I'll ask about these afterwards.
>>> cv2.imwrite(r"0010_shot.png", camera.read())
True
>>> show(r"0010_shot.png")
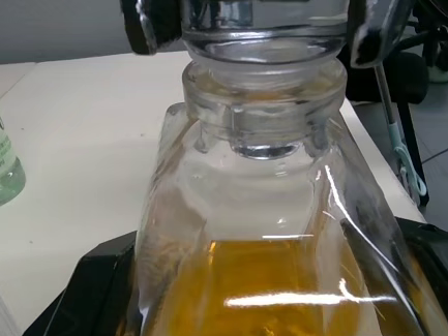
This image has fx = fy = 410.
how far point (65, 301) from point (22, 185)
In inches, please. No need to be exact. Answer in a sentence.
The actual distance between point (65, 301) and point (22, 185) is close to 11 in.
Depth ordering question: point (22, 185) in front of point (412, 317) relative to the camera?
Nope
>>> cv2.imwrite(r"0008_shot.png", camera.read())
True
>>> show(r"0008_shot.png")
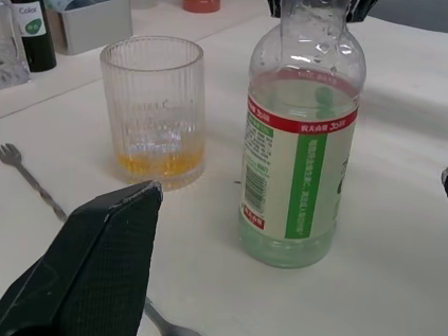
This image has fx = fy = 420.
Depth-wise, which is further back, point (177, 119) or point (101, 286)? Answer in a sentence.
Depth comparison of point (177, 119) and point (101, 286): the farther is point (177, 119).
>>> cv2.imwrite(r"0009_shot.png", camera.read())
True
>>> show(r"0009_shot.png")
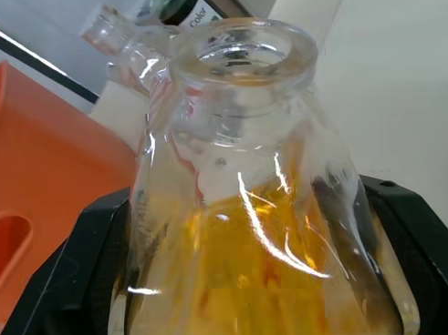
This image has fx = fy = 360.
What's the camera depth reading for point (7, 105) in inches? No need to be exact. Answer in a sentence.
The depth at point (7, 105) is 9 in.
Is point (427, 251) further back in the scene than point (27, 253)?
Nope
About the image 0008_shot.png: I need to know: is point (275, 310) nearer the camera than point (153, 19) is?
Yep
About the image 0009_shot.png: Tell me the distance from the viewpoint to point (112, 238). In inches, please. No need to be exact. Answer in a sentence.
The distance between the camera and point (112, 238) comes out to 3 in.
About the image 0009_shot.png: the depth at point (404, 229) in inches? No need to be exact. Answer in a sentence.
The depth of point (404, 229) is 3 in.
